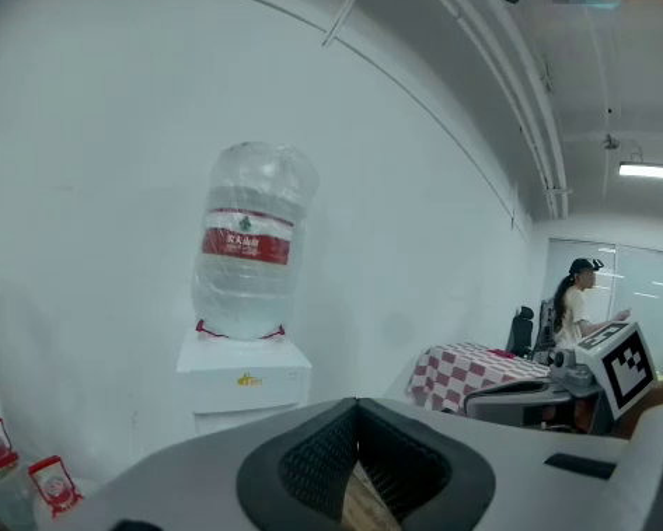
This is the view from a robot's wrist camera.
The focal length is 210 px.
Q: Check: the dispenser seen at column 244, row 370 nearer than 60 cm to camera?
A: yes
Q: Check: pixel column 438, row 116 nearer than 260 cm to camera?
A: yes
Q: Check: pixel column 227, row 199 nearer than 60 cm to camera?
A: yes
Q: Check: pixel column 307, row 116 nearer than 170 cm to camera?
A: yes
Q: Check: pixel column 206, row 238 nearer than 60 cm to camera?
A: yes
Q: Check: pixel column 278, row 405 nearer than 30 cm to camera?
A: no
